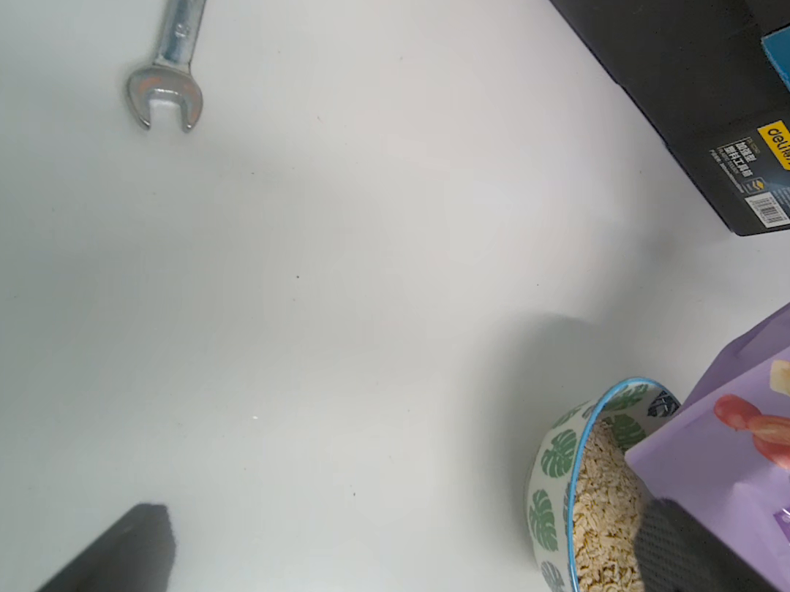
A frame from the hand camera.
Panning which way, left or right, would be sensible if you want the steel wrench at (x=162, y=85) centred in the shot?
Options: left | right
left

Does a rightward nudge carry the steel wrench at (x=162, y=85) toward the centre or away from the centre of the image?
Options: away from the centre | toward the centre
toward the centre

